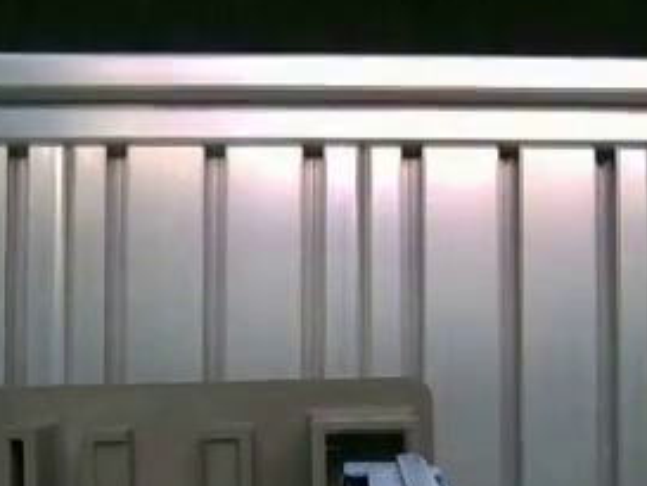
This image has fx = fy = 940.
<question>Who's closer to the camera, the surface at <207, 36> or the surface at <434, 205>?</question>
<answer>surface at <434, 205></answer>
<question>In three-dimensional space, how far apart are the surface at <392, 257> and the surface at <41, 43>? I need it in centimetres. A rough figure will do. Digits only.</question>
<answer>94</answer>
<question>What's the distance from my viewpoint to the surface at <392, 257>? I need it in centimetres. A rough figure will do. Digits only.</question>
<answer>38</answer>
